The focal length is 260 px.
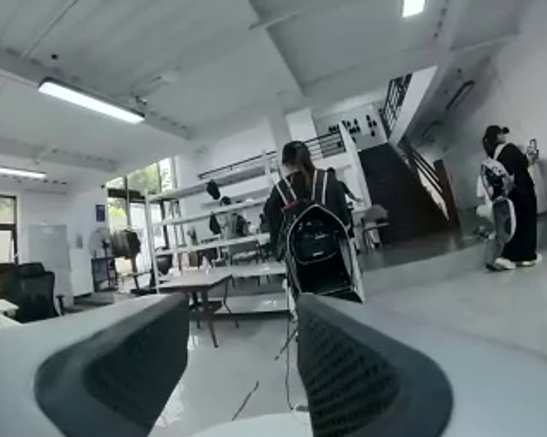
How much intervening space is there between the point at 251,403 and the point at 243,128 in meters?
3.503

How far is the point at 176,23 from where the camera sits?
1765 millimetres

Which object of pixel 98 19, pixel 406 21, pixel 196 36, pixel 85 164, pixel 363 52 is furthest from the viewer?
pixel 85 164

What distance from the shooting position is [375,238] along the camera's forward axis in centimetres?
499.6

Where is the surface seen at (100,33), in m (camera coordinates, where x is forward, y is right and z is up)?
(1.578, -1.497, 1.579)

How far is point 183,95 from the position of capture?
2.949m

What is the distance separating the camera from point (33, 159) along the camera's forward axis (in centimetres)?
299.0

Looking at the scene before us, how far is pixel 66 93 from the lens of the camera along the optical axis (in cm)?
170.1

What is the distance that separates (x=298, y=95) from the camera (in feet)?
11.247

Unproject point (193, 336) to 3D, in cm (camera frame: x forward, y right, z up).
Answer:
(294.7, -90.9, -143.1)

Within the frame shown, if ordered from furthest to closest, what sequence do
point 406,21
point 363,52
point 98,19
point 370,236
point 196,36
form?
point 370,236, point 363,52, point 406,21, point 196,36, point 98,19

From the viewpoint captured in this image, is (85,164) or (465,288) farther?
(85,164)

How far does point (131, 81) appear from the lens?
2.372 m

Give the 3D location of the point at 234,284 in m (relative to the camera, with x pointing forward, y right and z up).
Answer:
(4.087, -0.592, -1.057)

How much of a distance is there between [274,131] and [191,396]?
3.253 meters

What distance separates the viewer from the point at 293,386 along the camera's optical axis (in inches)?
68.39

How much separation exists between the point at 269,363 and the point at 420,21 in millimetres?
4013

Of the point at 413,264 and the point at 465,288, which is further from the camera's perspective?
the point at 413,264

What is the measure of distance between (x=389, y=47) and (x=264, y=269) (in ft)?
11.095

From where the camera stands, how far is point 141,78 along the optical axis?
7.782 feet

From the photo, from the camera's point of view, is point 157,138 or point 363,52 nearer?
point 363,52

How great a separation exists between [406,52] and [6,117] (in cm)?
555.4

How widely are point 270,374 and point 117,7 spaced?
10.407ft
